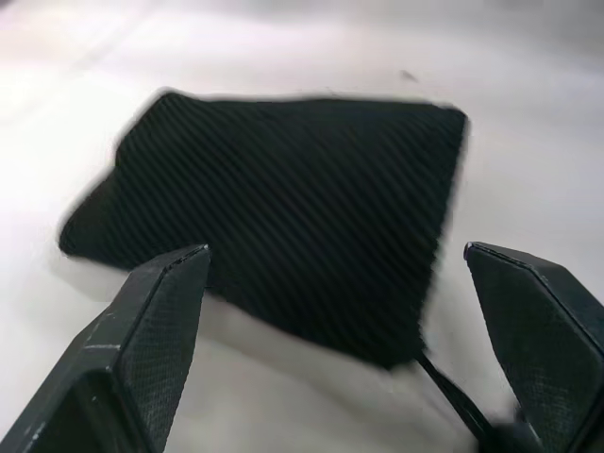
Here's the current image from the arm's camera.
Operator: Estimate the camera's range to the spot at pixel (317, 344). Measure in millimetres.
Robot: 102 mm.
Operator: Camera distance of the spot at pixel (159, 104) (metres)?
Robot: 0.145 m.
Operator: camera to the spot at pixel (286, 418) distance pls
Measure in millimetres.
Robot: 97 mm.
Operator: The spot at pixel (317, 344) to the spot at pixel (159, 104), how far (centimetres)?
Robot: 11.0 cm.
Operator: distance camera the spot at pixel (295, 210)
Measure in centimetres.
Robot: 11.8 cm.
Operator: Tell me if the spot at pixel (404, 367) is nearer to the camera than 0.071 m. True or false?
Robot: False.
